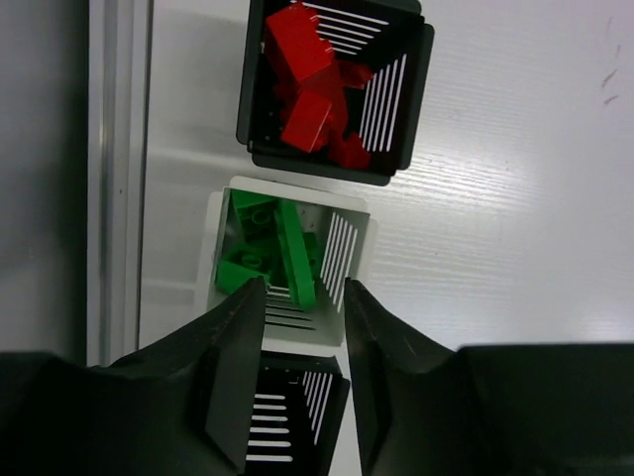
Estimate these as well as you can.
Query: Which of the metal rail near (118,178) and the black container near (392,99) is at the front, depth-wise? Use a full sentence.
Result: Checking the metal rail near (118,178) against the black container near (392,99), the one with less depth is the black container.
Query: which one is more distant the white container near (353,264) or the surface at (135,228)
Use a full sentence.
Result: Between the white container near (353,264) and the surface at (135,228), the one lying at greater depth is the surface at (135,228).
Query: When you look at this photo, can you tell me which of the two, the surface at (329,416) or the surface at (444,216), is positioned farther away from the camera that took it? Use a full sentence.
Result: Comparing the surface at (444,216) and the surface at (329,416), the more distant object is the surface at (444,216).
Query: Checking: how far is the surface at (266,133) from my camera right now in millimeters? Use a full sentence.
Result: The camera sees the surface at (266,133) at a depth of 280 millimeters.
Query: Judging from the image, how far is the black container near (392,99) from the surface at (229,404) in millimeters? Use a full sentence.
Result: The Euclidean distance from the black container near (392,99) to the surface at (229,404) measures 175 millimeters.
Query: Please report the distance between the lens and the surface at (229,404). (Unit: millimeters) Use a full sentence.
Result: The estimated depth of the surface at (229,404) from the camera is 92 millimeters.
